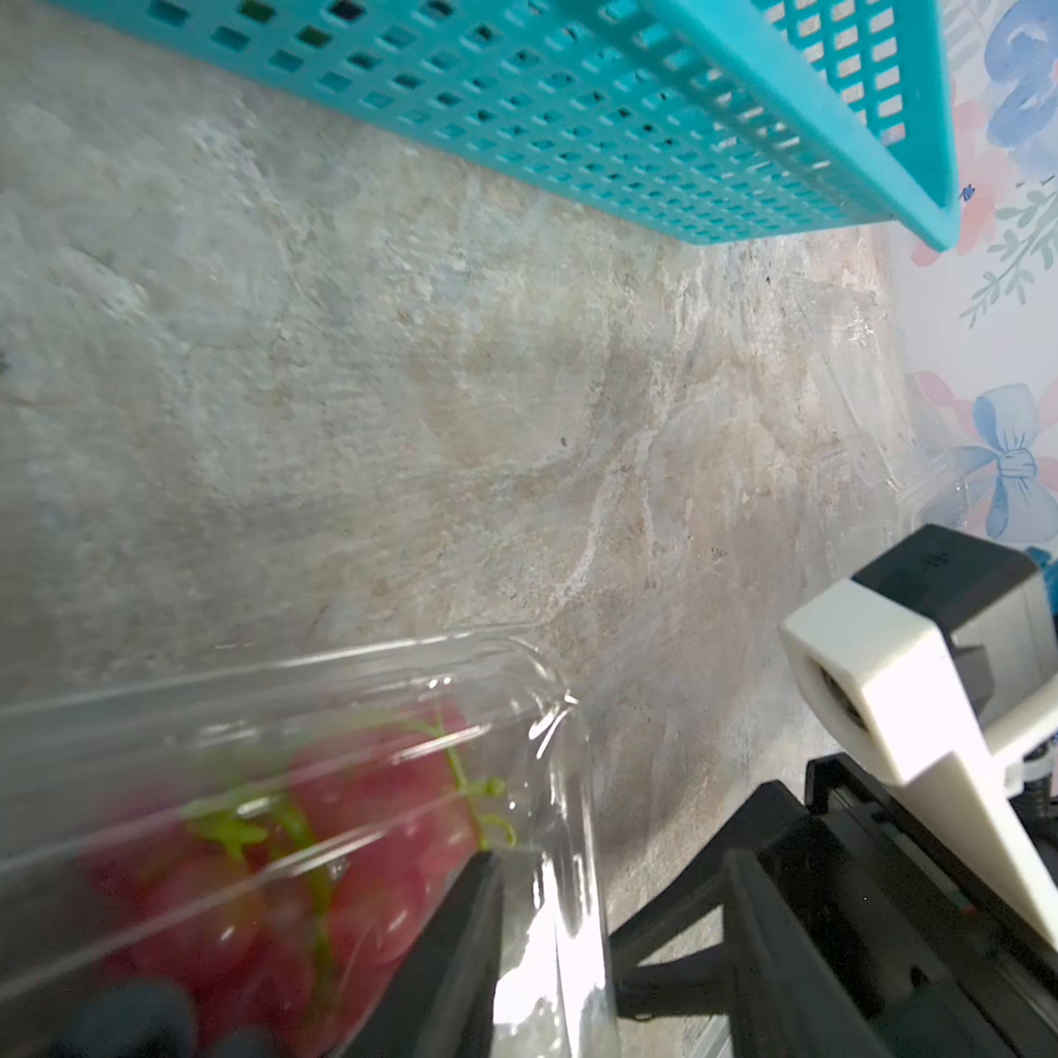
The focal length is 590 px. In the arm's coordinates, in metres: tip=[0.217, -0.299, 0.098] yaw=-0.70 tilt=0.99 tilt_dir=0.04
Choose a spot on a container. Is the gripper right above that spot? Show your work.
Container: pixel (12, 875)
Where the gripper would land: (364, 782)
Error right in the picture: about -0.063 m
Error up in the picture: about -0.002 m
Picture right, in the arm's axes = (cos(yaw), sin(yaw)) = (cos(-0.70), sin(-0.70)) = (0.765, -0.644)
Picture up, in the arm's axes = (-sin(yaw), cos(yaw)) = (0.644, 0.765)
Move = error right * picture right + error up * picture up = -0.063 * (0.765, -0.644) + (-0.002) * (0.644, 0.765) = (-0.049, 0.039) m
New position = tip + move = (0.217, -0.299) + (-0.049, 0.039) = (0.168, -0.260) m
Length of the move = sqrt((-0.049)^2 + 0.039^2) = 0.063 m
Lined up (within 0.02 m)? 0.063 >= 0.02, so no
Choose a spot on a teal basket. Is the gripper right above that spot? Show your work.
Teal basket: pixel (724, 119)
Where the gripper would land: (364, 782)
Error right in the picture: about 0.043 m
Error up in the picture: about 0.154 m
Picture right, in the arm's axes = (cos(yaw), sin(yaw)) = (cos(-0.70), sin(-0.70)) = (0.765, -0.644)
Picture up, in the arm's axes = (-sin(yaw), cos(yaw)) = (0.644, 0.765)
Move = error right * picture right + error up * picture up = 0.043 * (0.765, -0.644) + 0.154 * (0.644, 0.765) = (0.132, 0.090) m
New position = tip + move = (0.217, -0.299) + (0.132, 0.090) = (0.349, -0.209) m
Length of the move = sqrt(0.132^2 + 0.090^2) = 0.160 m
Lined up (within 0.02 m)? 0.160 >= 0.02, so no
